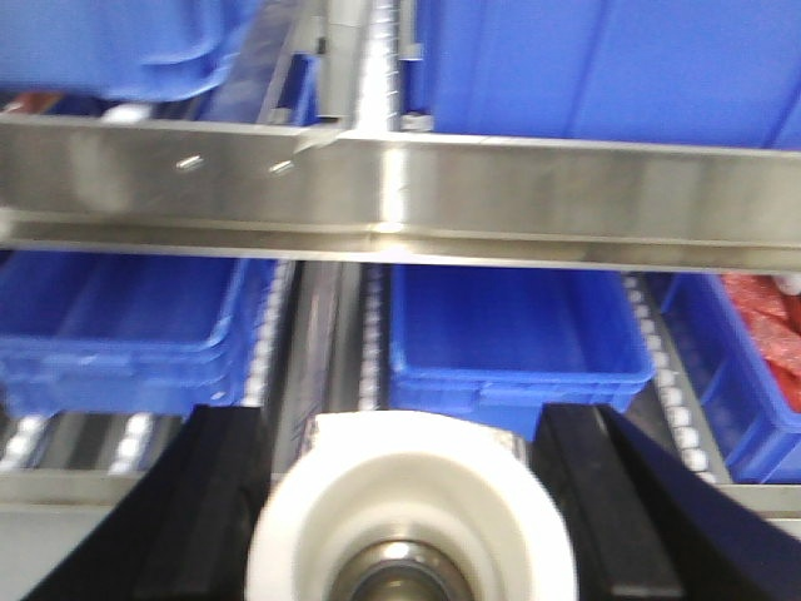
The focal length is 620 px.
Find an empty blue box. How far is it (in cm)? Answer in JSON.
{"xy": [513, 331], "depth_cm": 97.1}
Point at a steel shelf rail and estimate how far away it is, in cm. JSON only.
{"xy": [401, 188], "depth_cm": 41.7}
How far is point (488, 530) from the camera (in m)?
0.096
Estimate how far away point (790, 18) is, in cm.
36.7
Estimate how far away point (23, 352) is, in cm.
77.1
